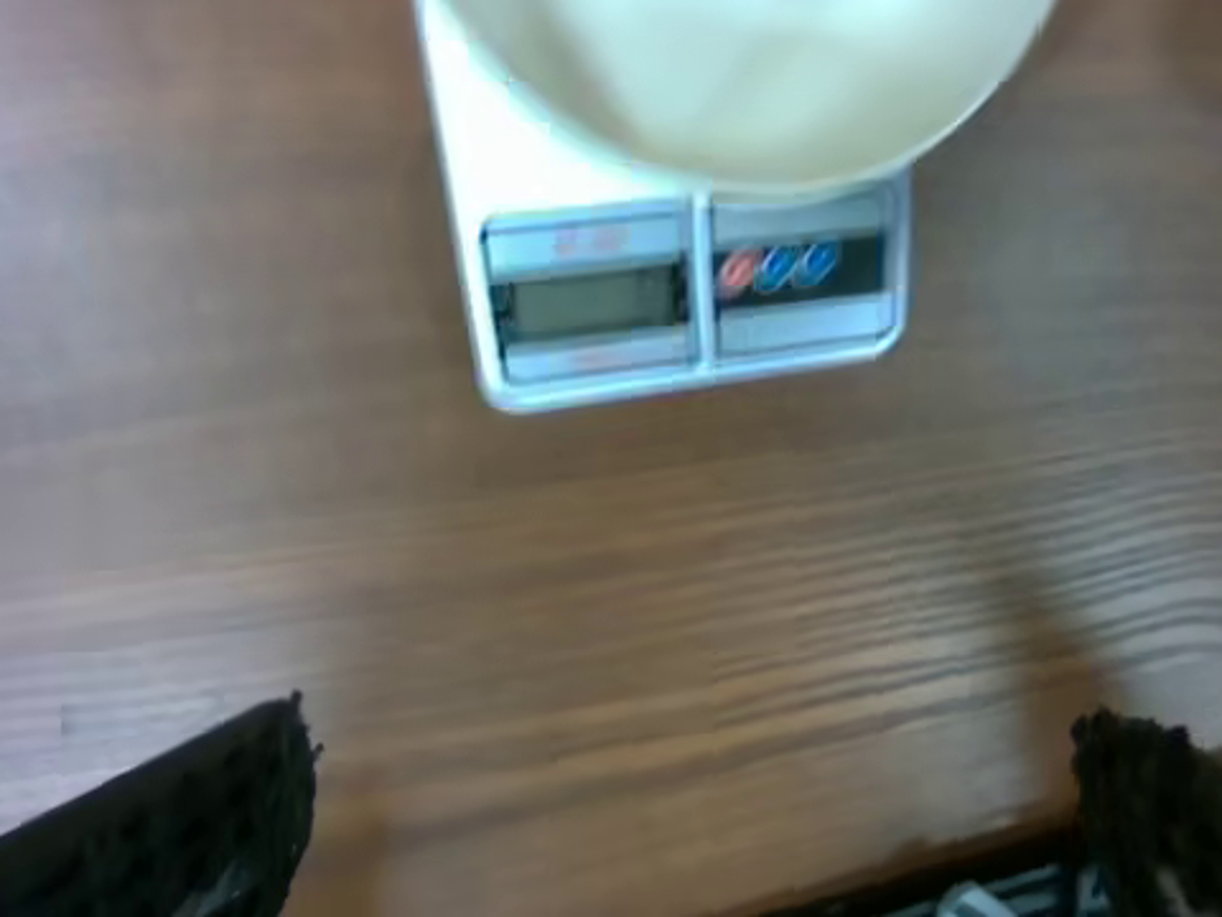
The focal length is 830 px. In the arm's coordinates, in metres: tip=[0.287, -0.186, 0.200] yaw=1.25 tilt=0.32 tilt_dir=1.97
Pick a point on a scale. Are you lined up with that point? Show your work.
Scale: pixel (647, 289)
Spot straight below the gripper: (567, 409)
Offset right in the image ≈ 0.027 m
Offset up in the image ≈ 0.044 m
Image right, in the arm's axes = (cos(yaw), sin(yaw)) = (cos(1.25), sin(1.25)) = (0.315, 0.949)
Image up, in the arm's axes = (-sin(yaw), cos(yaw)) = (-0.949, 0.315)
Move = offset right × image right + offset up × image up = 0.027 × (0.315, 0.949) + 0.044 × (-0.949, 0.315) = (-0.033, 0.039) m
Target = tip + move = (0.287, -0.186) + (-0.033, 0.039) = (0.254, -0.147) m
Distance to move = √((-0.033)² + 0.039²) = 0.051 m
Lined up (within 0.02 m)? 0.051 ≥ 0.02, so no
